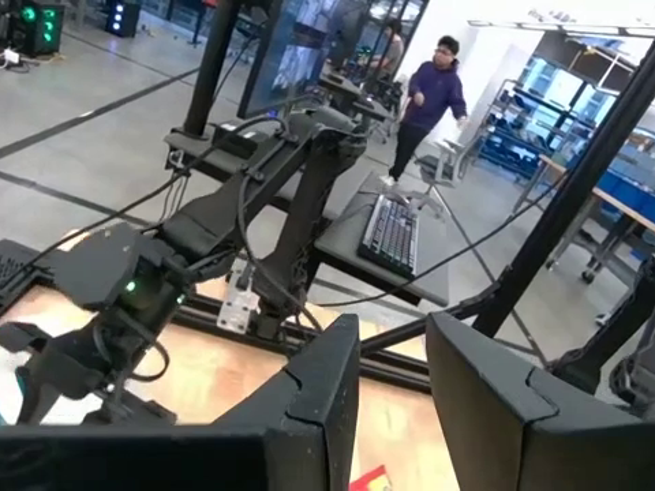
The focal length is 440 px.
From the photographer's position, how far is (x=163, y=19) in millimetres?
5676

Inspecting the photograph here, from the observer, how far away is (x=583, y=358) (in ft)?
2.604

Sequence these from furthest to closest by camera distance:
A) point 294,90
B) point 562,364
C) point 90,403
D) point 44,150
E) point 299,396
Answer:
1. point 44,150
2. point 294,90
3. point 562,364
4. point 90,403
5. point 299,396

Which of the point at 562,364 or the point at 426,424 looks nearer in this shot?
the point at 426,424

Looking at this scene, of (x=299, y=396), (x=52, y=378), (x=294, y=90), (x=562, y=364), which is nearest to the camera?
(x=299, y=396)

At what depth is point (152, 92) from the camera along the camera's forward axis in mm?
4482

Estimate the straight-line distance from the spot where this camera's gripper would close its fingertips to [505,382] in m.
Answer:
0.043

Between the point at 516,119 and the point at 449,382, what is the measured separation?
5773 millimetres

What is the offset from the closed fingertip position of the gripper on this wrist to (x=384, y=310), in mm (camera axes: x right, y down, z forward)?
(124, 139, 968)

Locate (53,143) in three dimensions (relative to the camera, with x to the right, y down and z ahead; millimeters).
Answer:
(-1743, -649, 2893)

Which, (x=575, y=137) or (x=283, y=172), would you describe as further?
(x=575, y=137)

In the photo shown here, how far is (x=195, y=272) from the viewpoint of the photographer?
0.438 m

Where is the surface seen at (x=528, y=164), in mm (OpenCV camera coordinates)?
(2450, -987, 5252)

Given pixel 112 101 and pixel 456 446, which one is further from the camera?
pixel 112 101

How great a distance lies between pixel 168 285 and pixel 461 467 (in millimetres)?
388

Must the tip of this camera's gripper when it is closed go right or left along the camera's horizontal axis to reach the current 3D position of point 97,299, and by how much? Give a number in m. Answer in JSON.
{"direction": "left", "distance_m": 0.198}

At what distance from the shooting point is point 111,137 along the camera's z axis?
130.13 inches

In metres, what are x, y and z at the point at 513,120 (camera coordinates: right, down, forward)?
(2.236, -1.496, 5.190)

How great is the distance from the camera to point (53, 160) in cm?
273.2

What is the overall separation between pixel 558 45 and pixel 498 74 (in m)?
0.702

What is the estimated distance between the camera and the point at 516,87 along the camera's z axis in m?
5.133

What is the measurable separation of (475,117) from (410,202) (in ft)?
14.692

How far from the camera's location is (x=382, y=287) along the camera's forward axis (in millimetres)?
1037

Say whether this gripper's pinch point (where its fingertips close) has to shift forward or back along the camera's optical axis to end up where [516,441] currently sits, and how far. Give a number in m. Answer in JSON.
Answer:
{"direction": "back", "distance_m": 0.049}

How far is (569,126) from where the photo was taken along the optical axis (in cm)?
499.4

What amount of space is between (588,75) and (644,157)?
3.843 ft

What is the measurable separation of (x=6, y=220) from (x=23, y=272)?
5.810 feet
